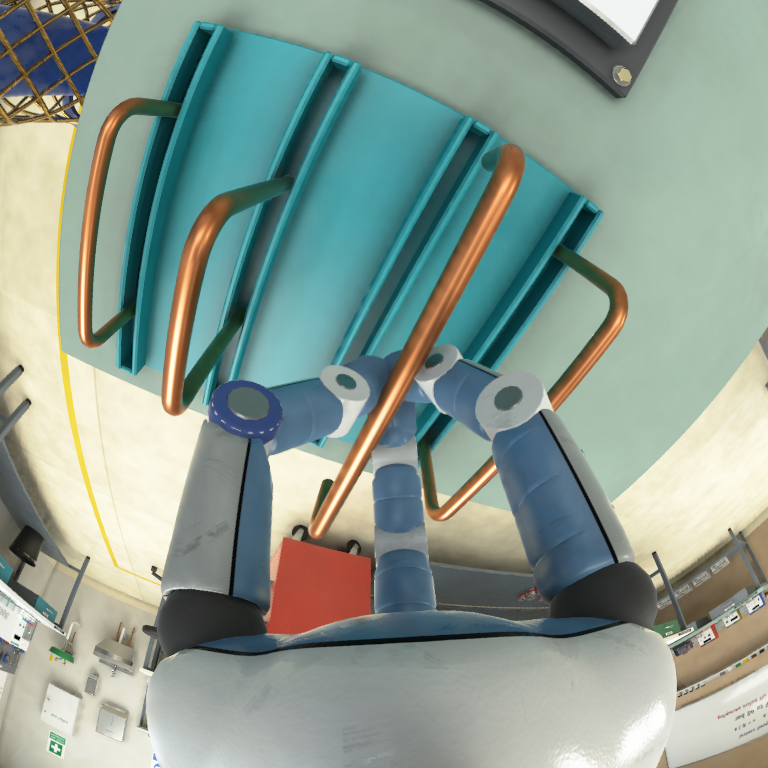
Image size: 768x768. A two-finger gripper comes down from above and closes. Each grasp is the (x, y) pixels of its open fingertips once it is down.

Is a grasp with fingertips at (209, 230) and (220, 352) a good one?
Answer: No

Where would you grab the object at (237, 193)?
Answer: [[175, 249], [270, 273]]

